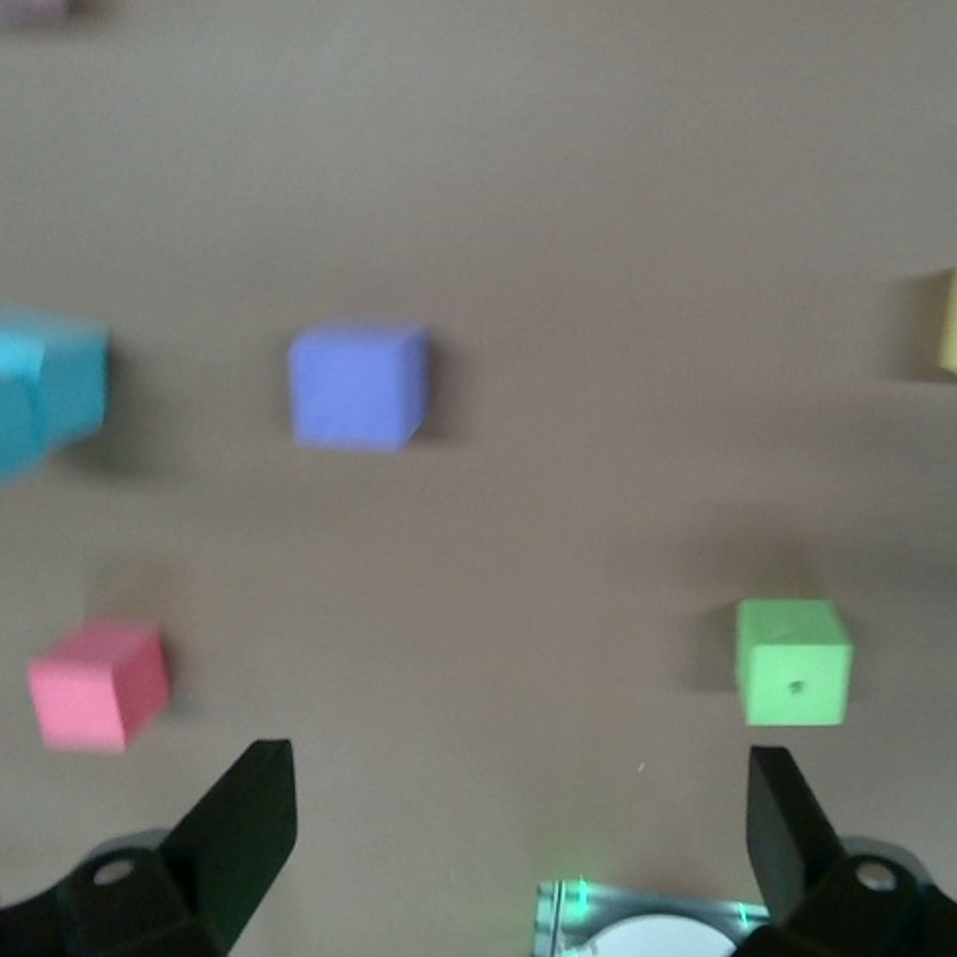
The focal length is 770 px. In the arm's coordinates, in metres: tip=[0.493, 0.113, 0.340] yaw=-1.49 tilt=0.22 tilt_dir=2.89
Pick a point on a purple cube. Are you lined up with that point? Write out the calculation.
Purple cube: at (359, 373)
Where the gripper would land: (596, 399)
Error right in the image ≈ -0.130 m
Error up in the image ≈ 0.028 m
Image right, in the arm's axes = (cos(yaw), sin(yaw)) = (cos(-1.49), sin(-1.49)) = (0.081, -0.997)
Image up, in the arm's axes = (-sin(yaw), cos(yaw)) = (0.997, 0.081)
Move = error right · image right + error up · image up = -0.130 · (0.081, -0.997) + 0.028 · (0.997, 0.081) = (0.017, 0.132) m
Target = tip + move = (0.493, 0.113) + (0.017, 0.132) = (0.510, 0.245) m
Distance to move = √(0.017² + 0.132²) = 0.133 m
Lined up (within 0.02 m)? 0.133 ≥ 0.02, so no
